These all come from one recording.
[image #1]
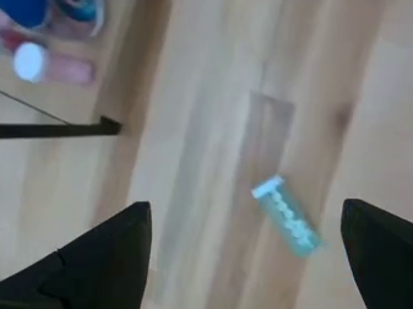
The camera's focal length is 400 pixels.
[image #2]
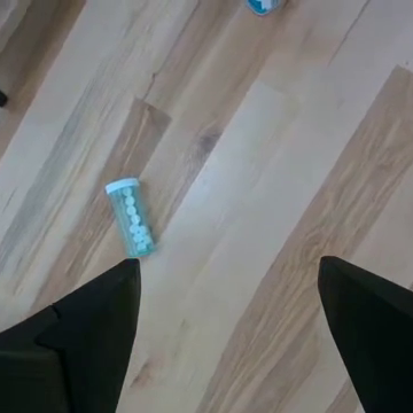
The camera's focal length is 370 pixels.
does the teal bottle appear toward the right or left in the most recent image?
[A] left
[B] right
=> [A]
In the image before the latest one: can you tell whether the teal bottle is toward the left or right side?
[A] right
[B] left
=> [A]
